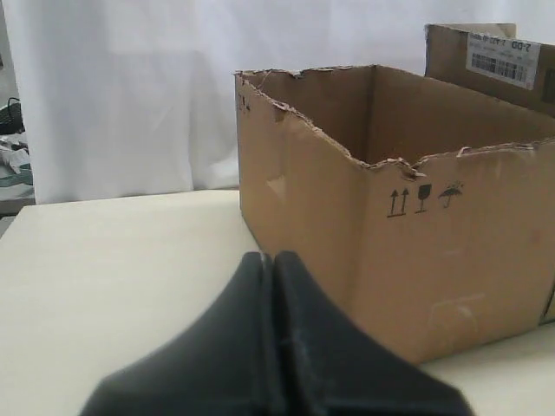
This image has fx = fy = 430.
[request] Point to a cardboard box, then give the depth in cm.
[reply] (434, 260), 31.5 centimetres
